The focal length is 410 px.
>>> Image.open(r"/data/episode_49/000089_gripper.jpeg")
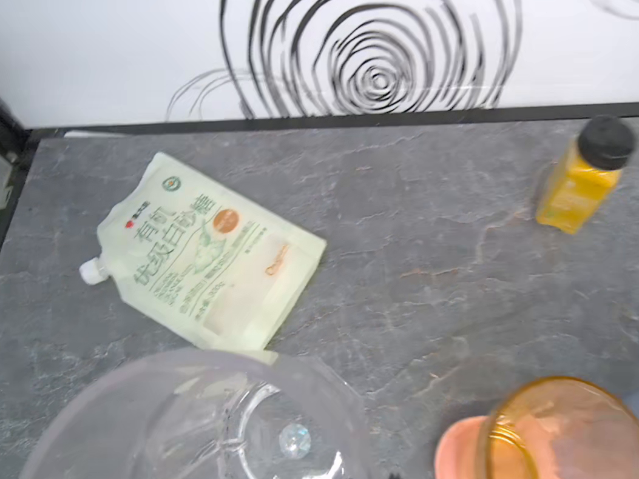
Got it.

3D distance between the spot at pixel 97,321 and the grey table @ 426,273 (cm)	30
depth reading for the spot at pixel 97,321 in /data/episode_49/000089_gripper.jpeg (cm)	40
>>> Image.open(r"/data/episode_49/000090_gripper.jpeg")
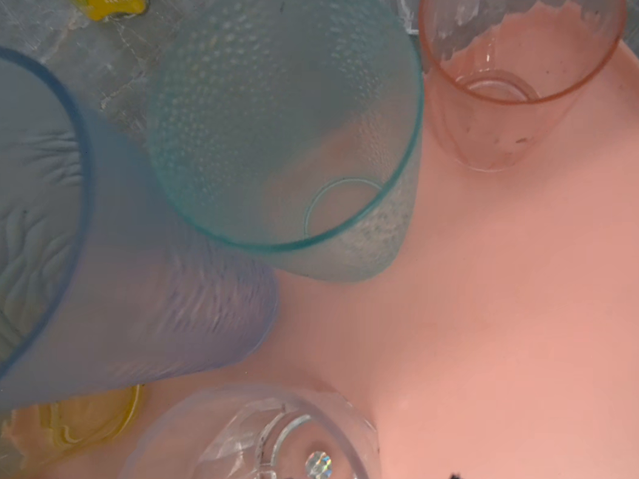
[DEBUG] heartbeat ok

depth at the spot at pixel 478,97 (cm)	14
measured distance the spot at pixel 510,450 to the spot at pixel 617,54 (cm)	20
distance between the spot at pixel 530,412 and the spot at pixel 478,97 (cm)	14
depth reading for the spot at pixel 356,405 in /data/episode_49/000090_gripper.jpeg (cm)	20
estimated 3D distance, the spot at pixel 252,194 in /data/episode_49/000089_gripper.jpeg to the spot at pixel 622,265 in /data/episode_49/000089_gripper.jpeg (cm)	37
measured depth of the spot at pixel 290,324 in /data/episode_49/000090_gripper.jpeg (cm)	22
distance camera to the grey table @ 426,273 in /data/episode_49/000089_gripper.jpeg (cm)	38
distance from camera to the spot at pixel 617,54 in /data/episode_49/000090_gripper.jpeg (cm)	20
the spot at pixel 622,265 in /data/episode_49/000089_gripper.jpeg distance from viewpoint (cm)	35
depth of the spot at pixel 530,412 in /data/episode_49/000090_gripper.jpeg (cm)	18
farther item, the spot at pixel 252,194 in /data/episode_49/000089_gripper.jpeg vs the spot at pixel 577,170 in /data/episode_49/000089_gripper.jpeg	spot at pixel 252,194 in /data/episode_49/000089_gripper.jpeg
